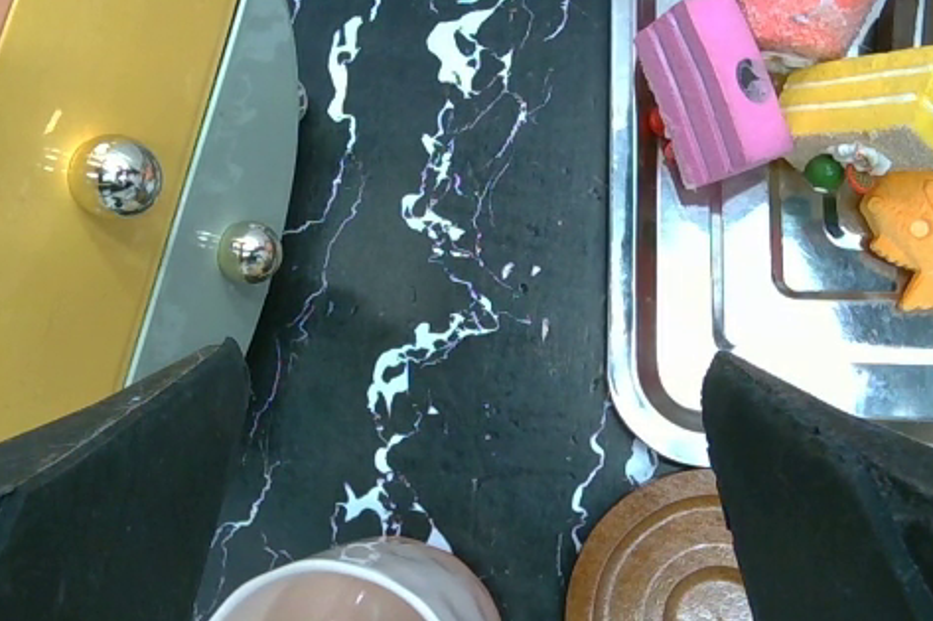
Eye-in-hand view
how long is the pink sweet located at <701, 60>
6.5 cm

